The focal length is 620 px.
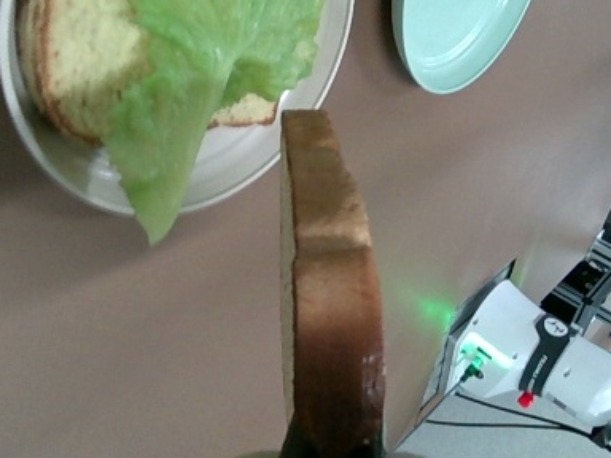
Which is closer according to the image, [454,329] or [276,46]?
[276,46]

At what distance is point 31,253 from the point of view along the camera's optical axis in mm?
334

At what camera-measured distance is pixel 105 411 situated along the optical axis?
1.445 ft

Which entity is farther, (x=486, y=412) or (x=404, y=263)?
(x=486, y=412)

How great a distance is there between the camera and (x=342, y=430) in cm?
13.1

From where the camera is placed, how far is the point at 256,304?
51.1 centimetres

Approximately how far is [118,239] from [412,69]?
24.9cm

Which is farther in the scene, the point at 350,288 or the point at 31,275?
the point at 31,275

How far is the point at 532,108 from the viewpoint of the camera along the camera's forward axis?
0.748 metres

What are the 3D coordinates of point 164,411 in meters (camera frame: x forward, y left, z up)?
(0.491, 0.105, -0.138)

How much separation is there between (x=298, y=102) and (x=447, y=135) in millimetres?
264

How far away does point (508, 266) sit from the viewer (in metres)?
1.026

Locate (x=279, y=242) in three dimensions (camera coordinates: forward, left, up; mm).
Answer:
(488, 19, -10)

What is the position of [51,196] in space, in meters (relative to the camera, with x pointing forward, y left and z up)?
(0.324, 0.126, 0.017)

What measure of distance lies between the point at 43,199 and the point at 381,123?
0.916 feet

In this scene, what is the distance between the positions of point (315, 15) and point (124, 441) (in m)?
0.334

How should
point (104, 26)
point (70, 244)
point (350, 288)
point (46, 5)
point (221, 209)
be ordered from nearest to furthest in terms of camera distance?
point (350, 288) < point (46, 5) < point (104, 26) < point (70, 244) < point (221, 209)

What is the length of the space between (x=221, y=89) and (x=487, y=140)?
476 millimetres

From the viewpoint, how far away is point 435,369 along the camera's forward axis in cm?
100.1

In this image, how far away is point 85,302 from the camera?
0.377 meters

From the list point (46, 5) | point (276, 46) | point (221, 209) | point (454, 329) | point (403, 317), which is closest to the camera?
point (46, 5)

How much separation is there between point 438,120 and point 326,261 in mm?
484

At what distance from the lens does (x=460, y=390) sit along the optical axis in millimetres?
1036
